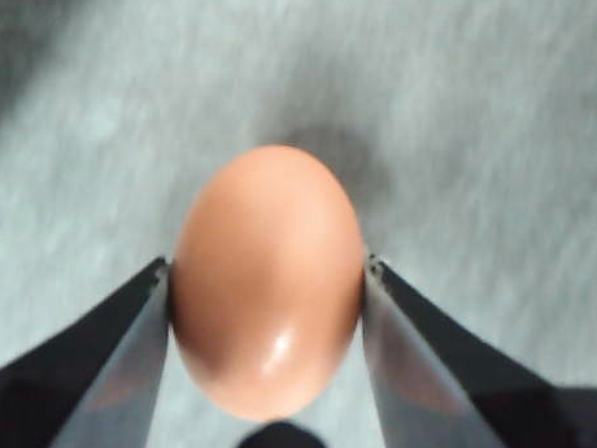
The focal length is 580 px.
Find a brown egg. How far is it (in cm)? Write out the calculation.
Location: (268, 274)
Edge pixels: (234, 412), (300, 150)
Size in the image = sqrt((300 - 234)^2 + (412 - 150)^2) = 270 px
Physical size: about 5.5 cm
Depth = focal length * physical size / size in the image = 580 * 5.5 / 270 = 11.8 cm
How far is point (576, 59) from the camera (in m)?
0.150
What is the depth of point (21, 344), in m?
0.158
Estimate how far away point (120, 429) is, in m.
0.095
